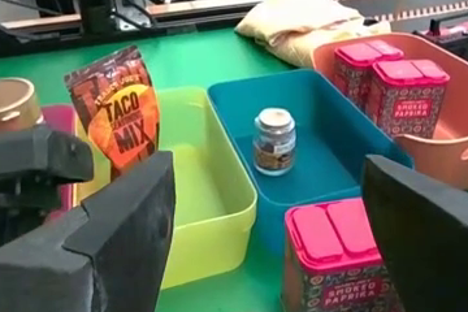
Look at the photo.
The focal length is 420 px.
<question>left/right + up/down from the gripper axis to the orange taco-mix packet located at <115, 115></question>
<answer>Shift 4.4 inches to the left and 3.3 inches down.</answer>
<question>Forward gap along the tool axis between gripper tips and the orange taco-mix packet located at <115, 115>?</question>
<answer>About 9.2 inches along the axis.</answer>
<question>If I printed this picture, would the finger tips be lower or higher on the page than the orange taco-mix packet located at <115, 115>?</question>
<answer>In the picture, the finger tips appear lower than the orange taco-mix packet located at <115, 115>.</answer>
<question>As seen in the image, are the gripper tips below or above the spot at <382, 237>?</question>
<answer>In the image, the gripper tips are above the spot at <382, 237>.</answer>
